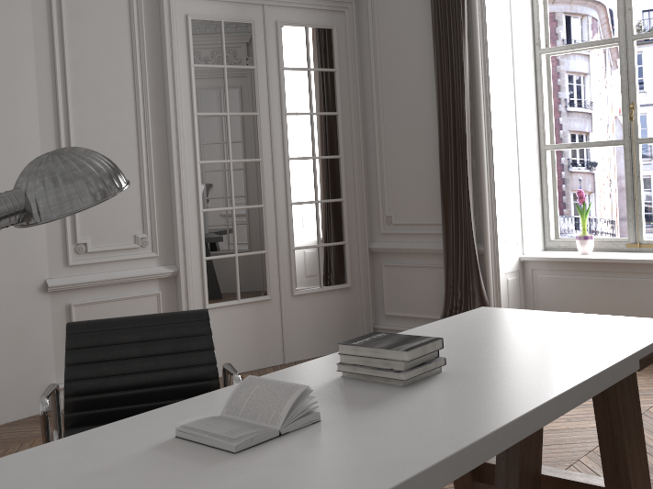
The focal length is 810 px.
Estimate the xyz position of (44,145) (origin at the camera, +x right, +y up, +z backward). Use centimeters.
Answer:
(-175, 62, -512)

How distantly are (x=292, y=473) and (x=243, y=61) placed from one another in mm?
4454

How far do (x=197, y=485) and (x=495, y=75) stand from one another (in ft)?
15.0

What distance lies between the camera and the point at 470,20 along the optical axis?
564 centimetres

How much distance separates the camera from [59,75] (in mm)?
5134

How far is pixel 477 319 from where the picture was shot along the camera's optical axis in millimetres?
3272

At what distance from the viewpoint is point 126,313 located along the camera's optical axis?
214 inches

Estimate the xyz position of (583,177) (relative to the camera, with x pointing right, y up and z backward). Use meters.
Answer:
(2.81, 0.73, -8.70)

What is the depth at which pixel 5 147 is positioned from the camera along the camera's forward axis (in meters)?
4.94

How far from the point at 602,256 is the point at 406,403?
3858 mm

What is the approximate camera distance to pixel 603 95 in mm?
8495

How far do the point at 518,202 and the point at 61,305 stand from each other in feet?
10.6

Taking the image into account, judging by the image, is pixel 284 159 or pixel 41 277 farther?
pixel 284 159

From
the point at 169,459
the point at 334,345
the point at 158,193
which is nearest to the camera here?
the point at 169,459

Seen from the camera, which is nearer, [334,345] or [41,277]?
[41,277]

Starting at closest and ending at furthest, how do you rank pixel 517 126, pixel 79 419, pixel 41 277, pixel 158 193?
pixel 79 419 → pixel 41 277 → pixel 158 193 → pixel 517 126

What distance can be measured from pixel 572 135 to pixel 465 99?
138 inches

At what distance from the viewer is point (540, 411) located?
2.07 meters

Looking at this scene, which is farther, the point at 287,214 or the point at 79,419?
the point at 287,214

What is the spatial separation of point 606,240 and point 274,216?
2437mm

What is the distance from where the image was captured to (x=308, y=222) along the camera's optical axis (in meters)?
6.11

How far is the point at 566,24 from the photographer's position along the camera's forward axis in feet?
28.2

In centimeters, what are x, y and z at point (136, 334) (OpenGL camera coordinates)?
(-64, -30, -280)
